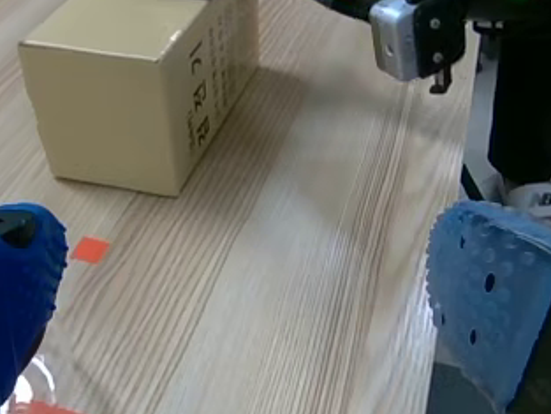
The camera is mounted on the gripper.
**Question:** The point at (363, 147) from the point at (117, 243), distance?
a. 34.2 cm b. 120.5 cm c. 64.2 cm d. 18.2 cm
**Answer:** d. 18.2 cm

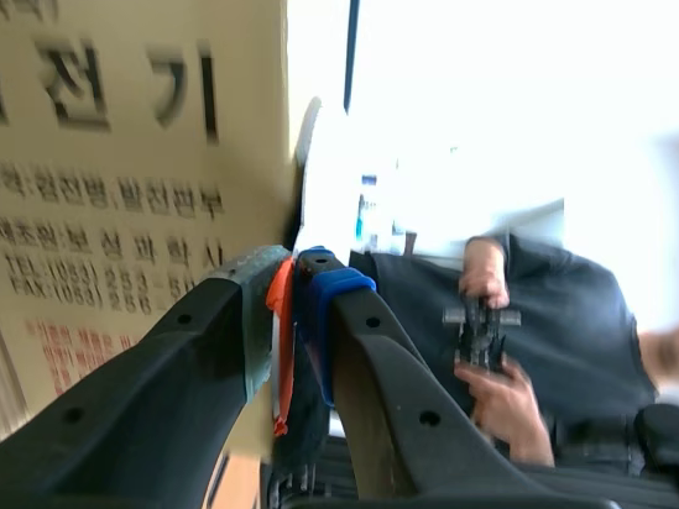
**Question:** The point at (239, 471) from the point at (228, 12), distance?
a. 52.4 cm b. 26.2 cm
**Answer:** a. 52.4 cm

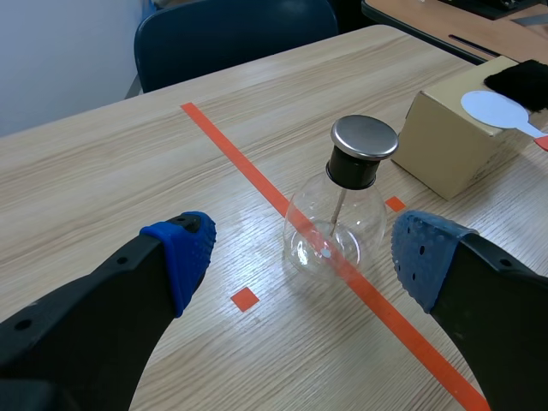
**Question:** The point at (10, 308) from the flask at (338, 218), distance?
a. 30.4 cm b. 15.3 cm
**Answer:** a. 30.4 cm

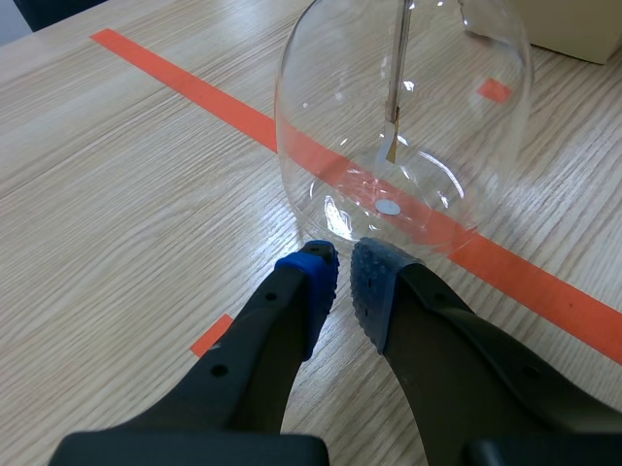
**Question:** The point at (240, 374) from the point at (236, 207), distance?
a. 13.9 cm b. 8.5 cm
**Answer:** a. 13.9 cm

